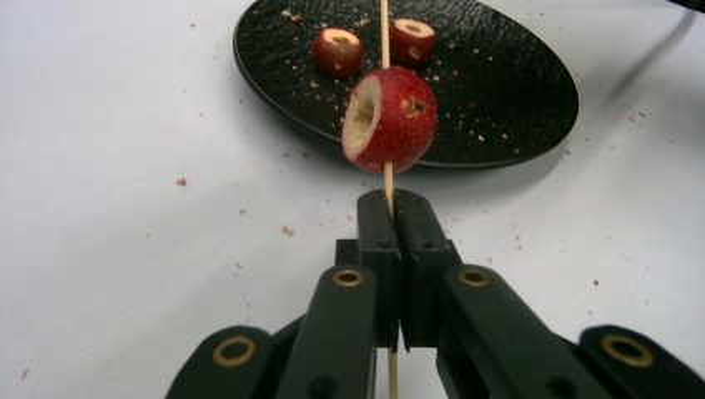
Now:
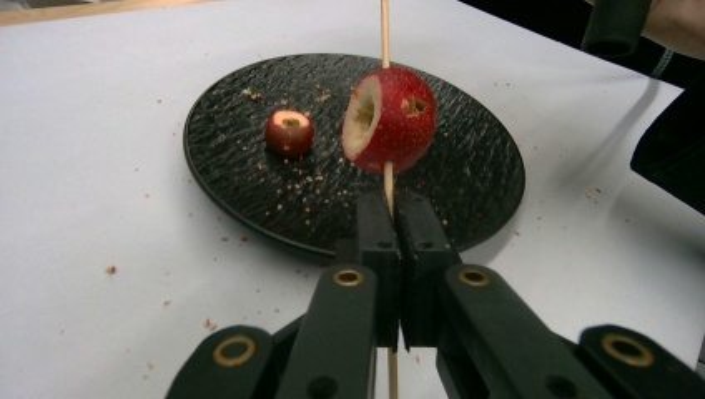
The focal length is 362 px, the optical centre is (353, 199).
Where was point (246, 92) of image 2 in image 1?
[286, 13]
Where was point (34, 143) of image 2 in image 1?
[75, 65]
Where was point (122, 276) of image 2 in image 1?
[192, 187]
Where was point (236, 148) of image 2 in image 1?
[287, 67]
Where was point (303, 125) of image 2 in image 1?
[354, 43]
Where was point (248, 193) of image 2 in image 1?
[309, 107]
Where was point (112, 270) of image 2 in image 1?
[182, 182]
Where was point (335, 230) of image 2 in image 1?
hidden
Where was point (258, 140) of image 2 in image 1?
[305, 61]
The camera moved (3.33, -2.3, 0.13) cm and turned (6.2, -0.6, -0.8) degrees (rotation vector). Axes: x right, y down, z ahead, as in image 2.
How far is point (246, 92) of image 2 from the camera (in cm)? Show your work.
Match in image 1: (286, 13)
Lens distortion: small
Without the rotation = (286, 13) rotated by (-6.2, 0.6, 0.8) degrees = (295, 60)
Shift in x = 295 - 246 = 49 px
Pixels from centre = 295 - 353 = -58 px
Depth = (focal length × move right - pixels from centre × move ahead) / shift = (362 × 3.33 - (-58) × 0.13) / 49 = (1205.46 - (-7.54)) / 49 = 1213 / 49 = 24.8 cm
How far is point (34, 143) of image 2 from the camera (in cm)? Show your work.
Match in image 1: (75, 65)
Lens distortion: small
Without the rotation = (75, 65) rotated by (-6.2, 0.6, 0.8) degrees = (92, 105)
Shift in x = 92 - 34 = 58 px
Pixels from centre = 92 - 353 = -261 px
Depth = (focal length × move right - pixels from centre × move ahead) / shift = (362 × 3.33 - (-261) × 0.13) / 58 = (1205.46 - (-33.93)) / 58 = 1239.39 / 58 = 21.4 cm
